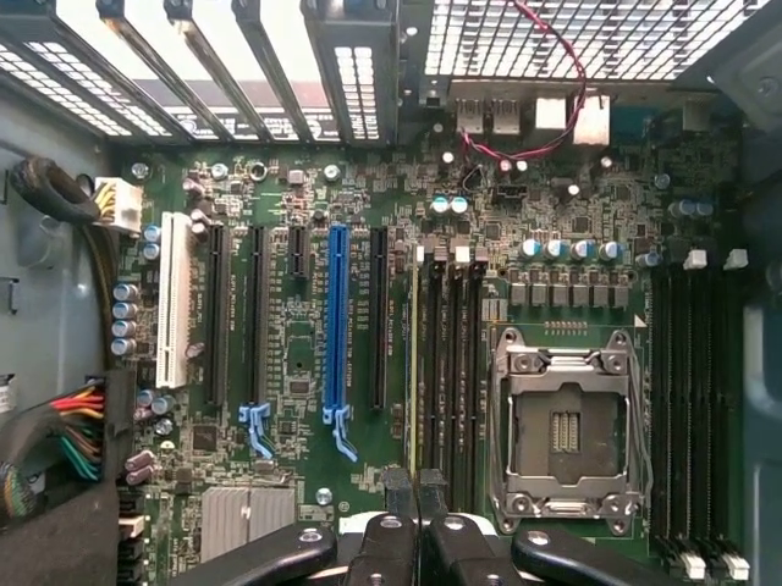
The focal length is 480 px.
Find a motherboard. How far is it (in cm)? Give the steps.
Pixel: (340, 316)
Edges: (129, 366), (666, 339)
Size in pixels = sqrt((666 - 129)^2 + (366 - 339)^2) = 538 px
Real size: about 27.4 cm
Distance = focal length * real size / size in pixels = 480 * 27.4 / 538 = 24.4 cm
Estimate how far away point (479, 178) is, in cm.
24.3
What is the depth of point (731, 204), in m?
0.247
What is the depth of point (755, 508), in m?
0.234
